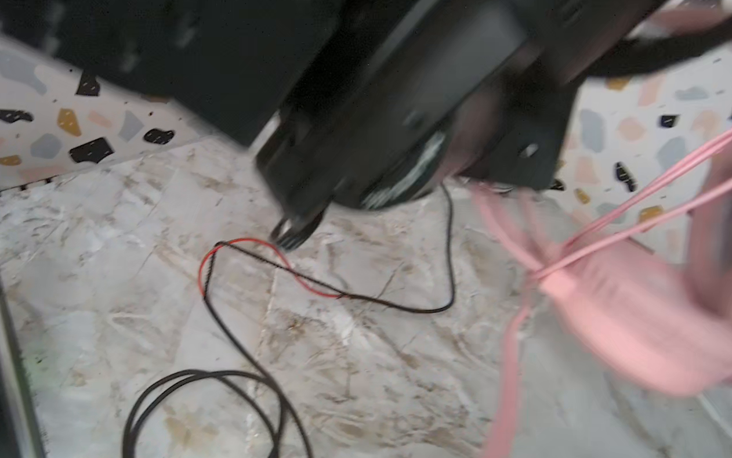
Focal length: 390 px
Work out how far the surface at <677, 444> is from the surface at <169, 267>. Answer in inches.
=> About 22.9 inches apart.
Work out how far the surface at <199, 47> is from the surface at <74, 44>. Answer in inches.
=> About 0.8 inches apart.
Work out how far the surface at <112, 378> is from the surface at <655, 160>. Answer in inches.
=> About 27.6 inches apart.
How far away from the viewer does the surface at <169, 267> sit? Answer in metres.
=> Maybe 0.430 metres.
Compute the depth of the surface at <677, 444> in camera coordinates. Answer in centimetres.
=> About 43.1 centimetres.
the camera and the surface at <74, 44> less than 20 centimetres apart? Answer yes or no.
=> Yes.
